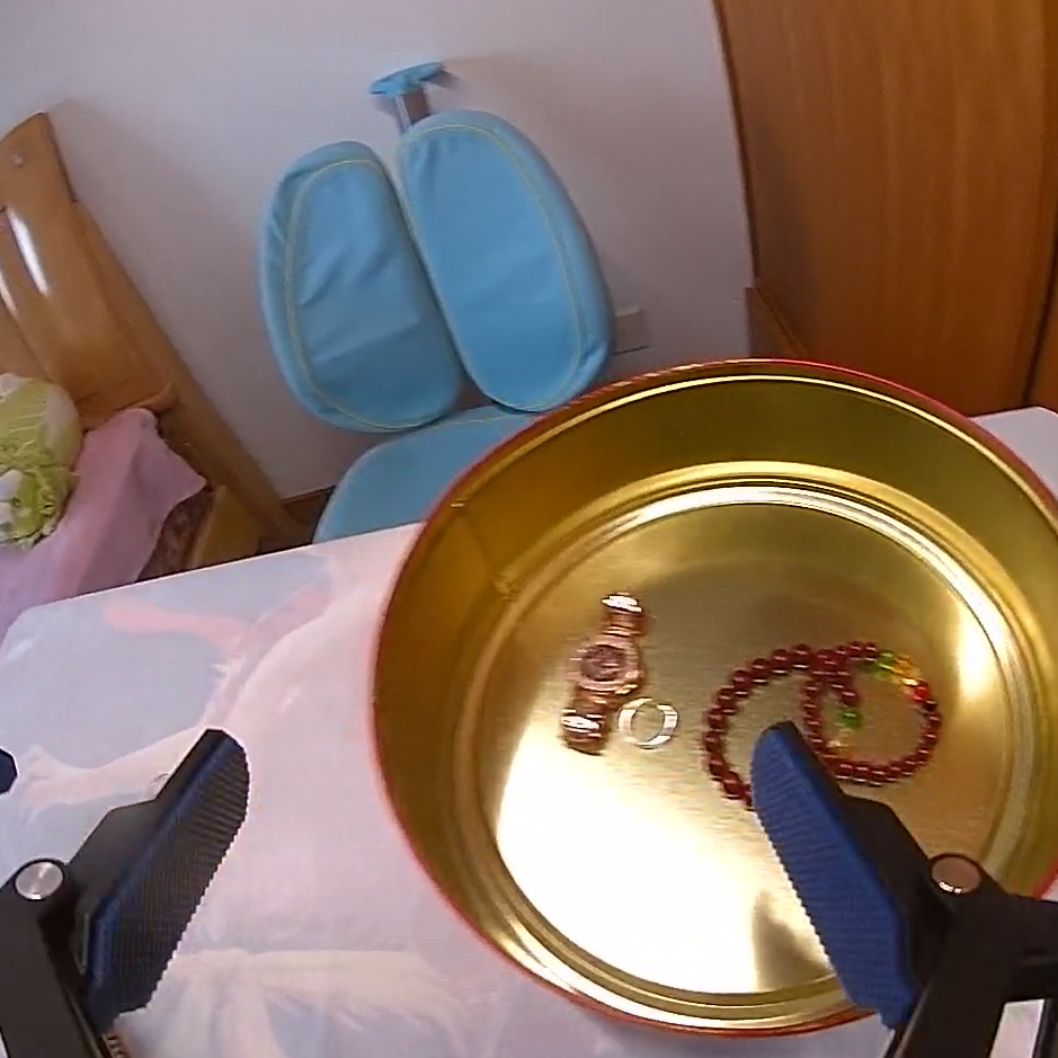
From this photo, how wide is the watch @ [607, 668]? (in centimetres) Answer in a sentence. A grasp on the watch @ [607, 668] requires a jaw opening of about 3.1 cm.
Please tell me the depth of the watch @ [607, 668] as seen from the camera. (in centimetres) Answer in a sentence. The camera sees the watch @ [607, 668] at a depth of 29.2 cm.
